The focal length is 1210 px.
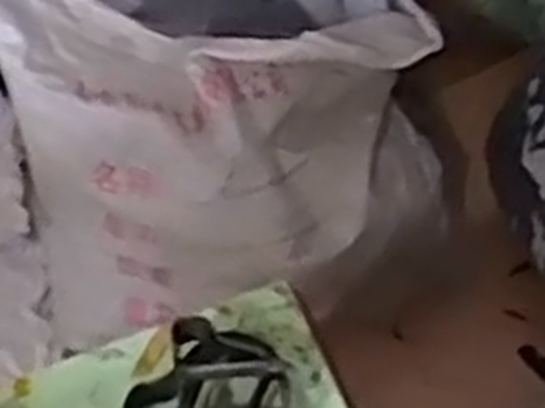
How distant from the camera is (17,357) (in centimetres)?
172.2

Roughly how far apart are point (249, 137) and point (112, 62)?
20.6 cm

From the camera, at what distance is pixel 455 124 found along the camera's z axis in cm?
173.6

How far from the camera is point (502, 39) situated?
68.69 inches

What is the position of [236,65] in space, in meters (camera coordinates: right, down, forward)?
(-0.047, -0.180, 1.560)

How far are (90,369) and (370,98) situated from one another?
0.91 meters

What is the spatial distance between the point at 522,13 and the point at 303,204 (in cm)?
45.2

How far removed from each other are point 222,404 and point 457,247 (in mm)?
943

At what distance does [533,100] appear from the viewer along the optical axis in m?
1.65

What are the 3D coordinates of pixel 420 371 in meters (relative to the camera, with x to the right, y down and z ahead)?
(0.204, 0.231, 1.706)

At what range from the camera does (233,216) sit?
1.50 metres

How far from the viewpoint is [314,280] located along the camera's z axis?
1652 mm

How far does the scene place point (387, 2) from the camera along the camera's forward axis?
165.0 centimetres

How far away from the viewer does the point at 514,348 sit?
5.569ft

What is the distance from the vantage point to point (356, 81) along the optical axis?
5.424 ft

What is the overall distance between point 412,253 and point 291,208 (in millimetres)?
263

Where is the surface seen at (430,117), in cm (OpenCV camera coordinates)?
(22.4, -12.4, 171.4)
